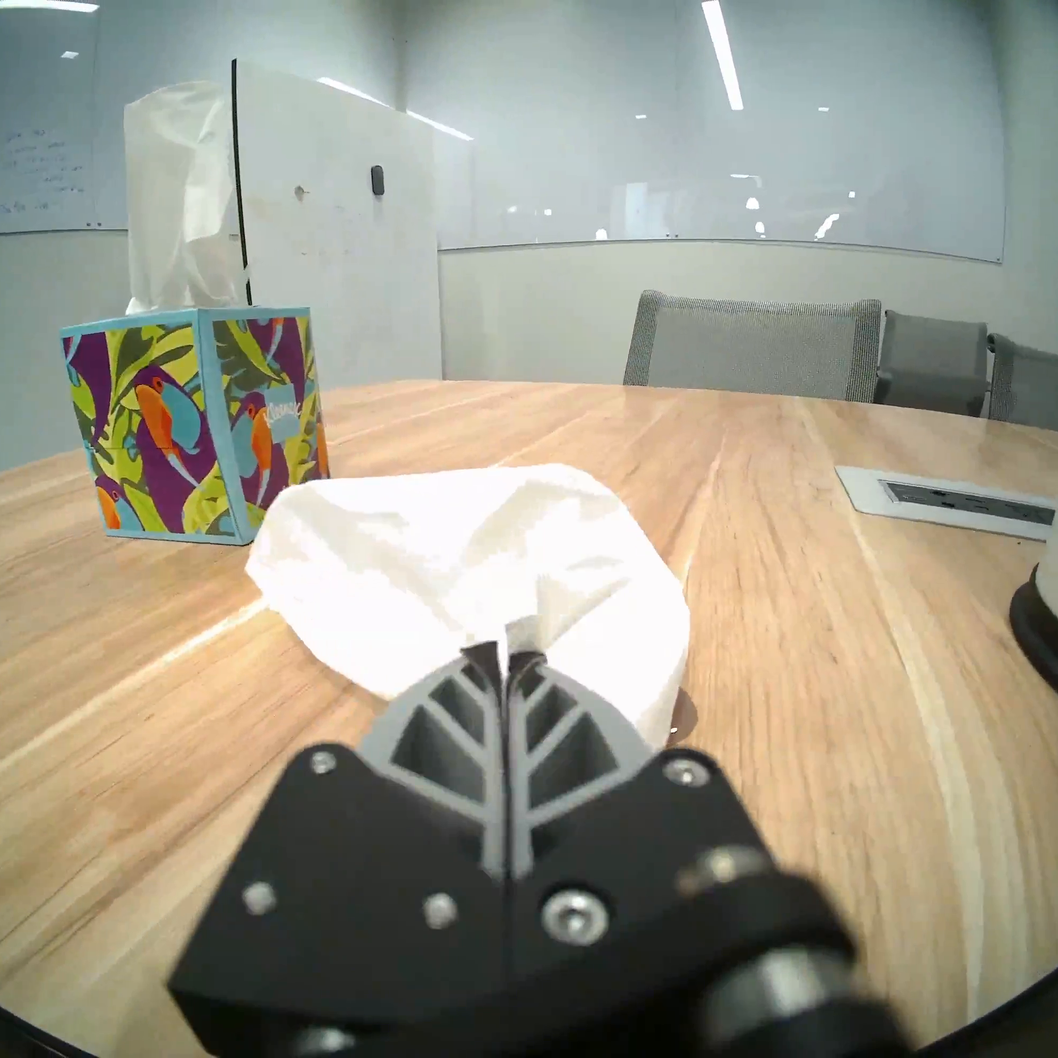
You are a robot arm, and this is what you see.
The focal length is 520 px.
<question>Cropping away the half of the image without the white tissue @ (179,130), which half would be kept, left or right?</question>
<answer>left</answer>
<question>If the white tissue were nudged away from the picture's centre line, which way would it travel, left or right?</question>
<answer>left</answer>
